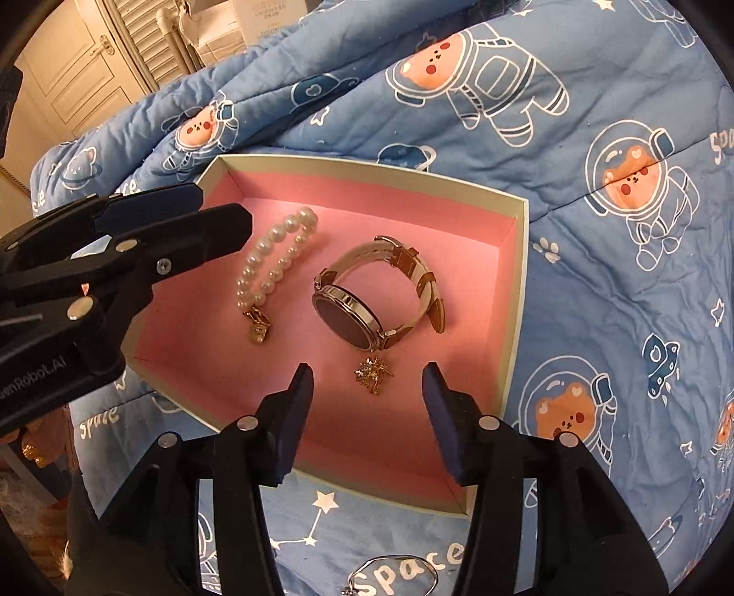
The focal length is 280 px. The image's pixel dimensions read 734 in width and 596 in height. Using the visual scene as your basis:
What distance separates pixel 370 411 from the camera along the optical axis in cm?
14.0

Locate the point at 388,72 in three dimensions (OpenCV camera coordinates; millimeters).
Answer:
(15, -151, 147)

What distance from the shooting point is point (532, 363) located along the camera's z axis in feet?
0.45

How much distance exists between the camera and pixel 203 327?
0.17m

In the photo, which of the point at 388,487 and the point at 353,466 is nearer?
the point at 388,487

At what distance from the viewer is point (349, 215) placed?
0.605 feet

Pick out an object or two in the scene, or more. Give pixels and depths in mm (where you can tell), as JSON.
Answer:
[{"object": "silver bangle", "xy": [394, 572]}, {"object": "gold charm", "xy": [258, 332], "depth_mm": 158}, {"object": "louvred door", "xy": [136, 41]}, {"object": "small gold brooch", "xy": [373, 375], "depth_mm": 142}, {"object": "blue space-bear quilt", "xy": [619, 229]}]

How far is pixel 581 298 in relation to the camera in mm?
145

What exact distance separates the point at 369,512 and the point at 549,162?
0.23 meters

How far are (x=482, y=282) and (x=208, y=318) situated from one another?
17.8 centimetres

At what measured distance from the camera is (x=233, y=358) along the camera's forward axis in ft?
0.52

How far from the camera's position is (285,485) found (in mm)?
125

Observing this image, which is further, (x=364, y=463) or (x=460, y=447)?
(x=364, y=463)

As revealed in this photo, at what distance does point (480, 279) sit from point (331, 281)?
8.8 centimetres

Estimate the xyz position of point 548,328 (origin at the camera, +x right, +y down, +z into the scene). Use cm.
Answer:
(10.9, 2.0, 14.2)

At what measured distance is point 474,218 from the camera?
15.0cm

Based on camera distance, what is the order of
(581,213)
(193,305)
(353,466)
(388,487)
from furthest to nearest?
(193,305) > (581,213) > (353,466) > (388,487)

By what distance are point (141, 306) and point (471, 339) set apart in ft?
0.50
